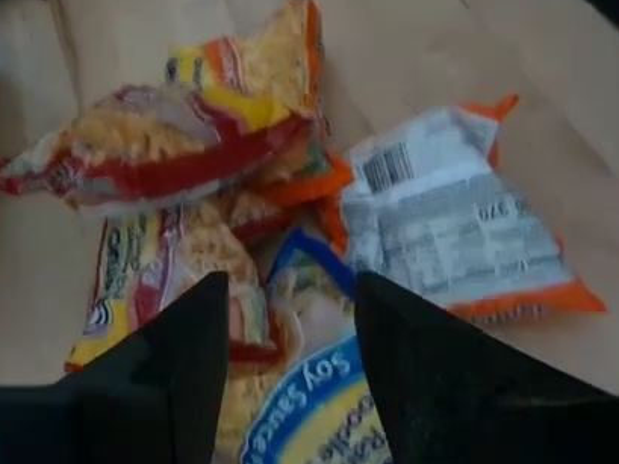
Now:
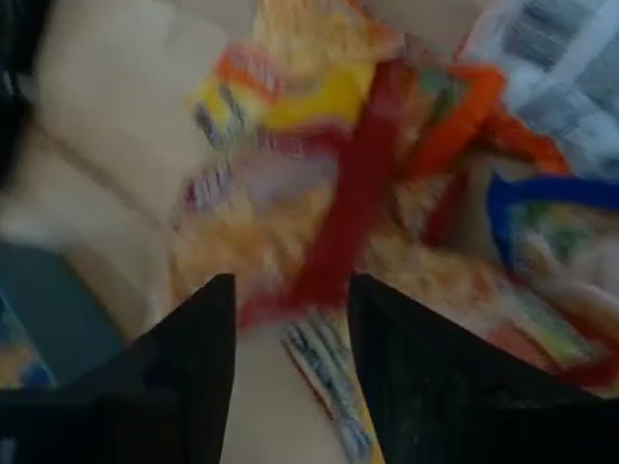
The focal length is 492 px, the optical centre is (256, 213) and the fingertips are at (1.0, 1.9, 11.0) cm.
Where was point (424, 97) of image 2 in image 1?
[304, 156]
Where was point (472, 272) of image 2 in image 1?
[242, 262]
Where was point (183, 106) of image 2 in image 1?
[165, 49]
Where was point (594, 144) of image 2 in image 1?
[360, 248]
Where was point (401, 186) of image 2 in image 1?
[248, 193]
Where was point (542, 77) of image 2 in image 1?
[367, 194]
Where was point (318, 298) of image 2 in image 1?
[148, 193]
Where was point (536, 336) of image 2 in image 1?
[246, 316]
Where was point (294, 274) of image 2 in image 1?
[144, 163]
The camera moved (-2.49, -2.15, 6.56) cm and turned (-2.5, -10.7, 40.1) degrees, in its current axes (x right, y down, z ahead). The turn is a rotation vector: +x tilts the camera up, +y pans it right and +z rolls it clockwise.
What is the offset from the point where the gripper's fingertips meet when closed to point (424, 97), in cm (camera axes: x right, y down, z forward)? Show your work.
Match in image 1: (304, 156)
Lens distortion: small
Corrected for the turn = (304, 156) rotated by (2.5, 10.7, -40.1) degrees = (335, 84)
Shift in x = 335 - 424 = -89 px
Pixels from centre = 335 - 256 = 79 px
Depth = (focal length · move right - pixels from centre · move ahead) / shift = (492 · (-2.49) - 79 · 6.56) / (-89) = (-1225.08 - 518.24) / (-89) = -1743.32 / (-89) = 19.6 cm
Right of the camera = (x - centre x) · depth / focal length = (424 - 256) · 19.6 / 492 = 6.7 cm
Down from the camera = (y - centre y) · depth / focal length = (97 - 213) · 19.6 / 492 = -4.6 cm
Offset = (right, down, depth) - fingertips = (6.7, -4.6, 19.6) - (1.0, 1.9, 11.0) = (5.7, -6.5, 8.6) cm
Between the fingers? no
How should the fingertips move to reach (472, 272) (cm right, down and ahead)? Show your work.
Match in image 1: (242, 262)
Lens distortion: small
Corrected for the turn = (242, 262) rotated by (2.5, 10.7, -40.1) degrees = (355, 209)
Shift in x = 355 - 472 = -117 px
Pixels from centre = 355 - 256 = 99 px
Depth = (focal length · move right - pixels from centre · move ahead) / shift = (492 · (-2.49) - 99 · 6.56) / (-117) = (-1225.08 - 649.44) / (-117) = -1874.52 / (-117) = 16.0 cm
Right of the camera = (x - centre x) · depth / focal length = (472 - 256) · 16.0 / 492 = 7.0 cm
Down from the camera = (y - centre y) · depth / focal length = (272 - 213) · 16.0 / 492 = 1.9 cm
Offset = (right, down, depth) - fingertips = (7.0, 1.9, 16.0) - (1.0, 1.9, 11.0) = (6.0, 0.0, 5.0) cm
Between the fingers? no
